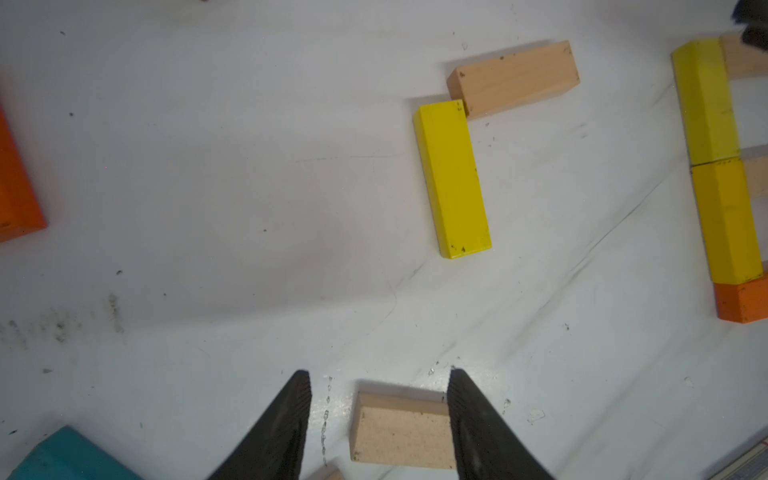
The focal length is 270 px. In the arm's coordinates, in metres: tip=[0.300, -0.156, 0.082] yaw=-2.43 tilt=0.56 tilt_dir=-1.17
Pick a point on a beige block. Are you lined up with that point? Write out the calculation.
Beige block: at (401, 429)
Spot straight below the gripper: (358, 329)
Gap right in the image: about 0.024 m
Gap up in the image: about -0.051 m
Image right, in the arm's axes = (cos(yaw), sin(yaw)) = (cos(-2.43), sin(-2.43)) = (-0.757, -0.653)
Image up, in the arm's axes = (-sin(yaw), cos(yaw)) = (0.653, -0.757)
Move = gap right * image right + gap up * image up = 0.024 * (-0.757, -0.653) + (-0.051) * (0.653, -0.757) = (-0.051, 0.023) m
Goal = tip + move = (0.300, -0.156) + (-0.051, 0.023) = (0.249, -0.133) m
Distance to move = sqrt((-0.051)^2 + 0.023^2) = 0.056 m
Lined up (within 0.02 m)? 0.056 >= 0.02, so no
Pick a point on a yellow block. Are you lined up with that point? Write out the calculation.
Yellow block: at (438, 119)
Spot straight below the gripper: (358, 329)
Gap right in the image: about 0.046 m
Gap up in the image: about 0.119 m
Image right, in the arm's axes = (cos(yaw), sin(yaw)) = (cos(-2.43), sin(-2.43)) = (-0.757, -0.653)
Image up, in the arm's axes = (-sin(yaw), cos(yaw)) = (0.653, -0.757)
Move = gap right * image right + gap up * image up = 0.046 * (-0.757, -0.653) + 0.119 * (0.653, -0.757) = (0.043, -0.120) m
Goal = tip + move = (0.300, -0.156) + (0.043, -0.120) = (0.343, -0.276) m
Distance to move = sqrt(0.043^2 + (-0.120)^2) = 0.127 m
Lined up (within 0.02 m)? 0.127 >= 0.02, so no
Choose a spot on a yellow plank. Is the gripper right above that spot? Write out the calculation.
Yellow plank: at (697, 59)
Spot straight below the gripper: (358, 329)
Gap right in the image: about 0.254 m
Gap up in the image: about 0.180 m
Image right, in the arm's axes = (cos(yaw), sin(yaw)) = (cos(-2.43), sin(-2.43)) = (-0.757, -0.653)
Image up, in the arm's axes = (-sin(yaw), cos(yaw)) = (0.653, -0.757)
Move = gap right * image right + gap up * image up = 0.254 * (-0.757, -0.653) + 0.180 * (0.653, -0.757) = (-0.075, -0.302) m
Goal = tip + move = (0.300, -0.156) + (-0.075, -0.302) = (0.225, -0.458) m
Distance to move = sqrt((-0.075)^2 + (-0.302)^2) = 0.311 m
Lined up (within 0.02 m)? 0.311 >= 0.02, so no
